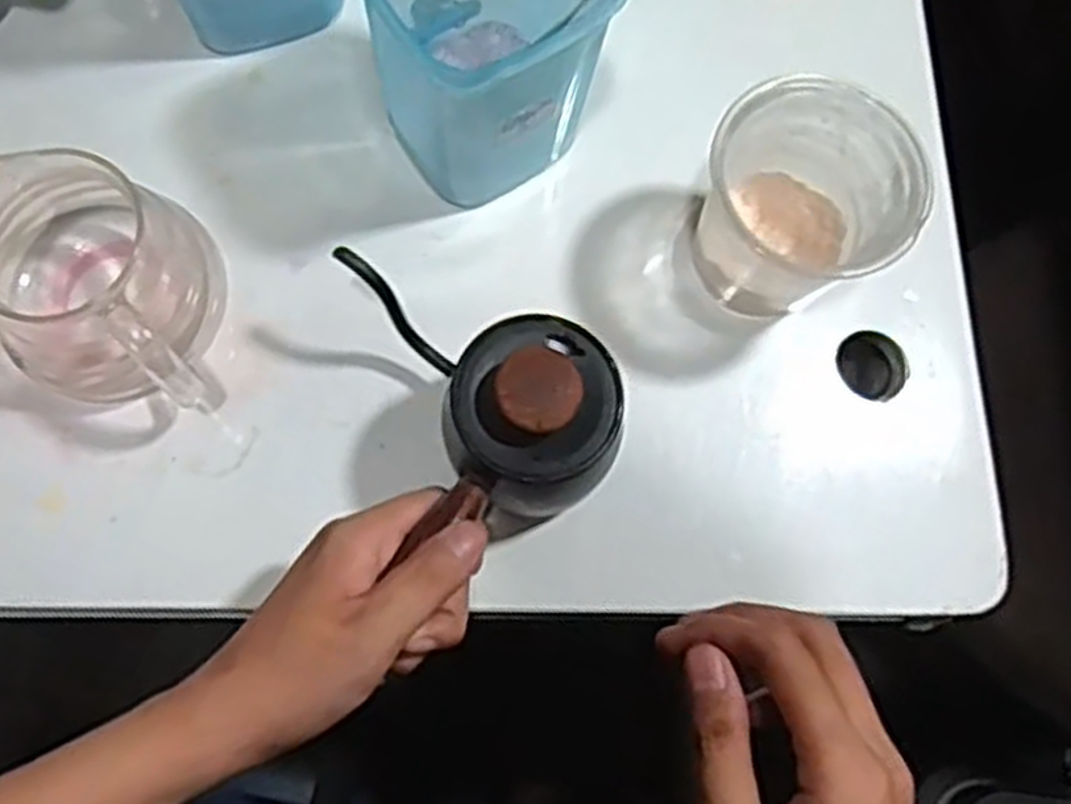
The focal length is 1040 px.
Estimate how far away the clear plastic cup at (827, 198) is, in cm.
48.3
